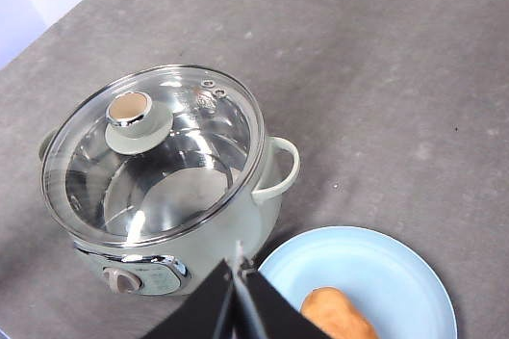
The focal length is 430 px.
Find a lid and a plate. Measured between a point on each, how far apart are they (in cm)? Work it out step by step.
Lid: at (161, 127), depth ≈ 43.5 cm
Plate: at (389, 282), depth ≈ 45.0 cm
Offset in the image plane ≈ 28.2 cm
Depth offset = 45.0 - 43.5 = 1.5 cm
Straight-line distance = sqrt(offset in the image plane^2 + depth offset^2) = sqrt(28.2^2 + 1.5^2) = 28.2 cm
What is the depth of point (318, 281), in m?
0.47
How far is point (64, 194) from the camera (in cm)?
46.5
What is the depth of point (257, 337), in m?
0.09
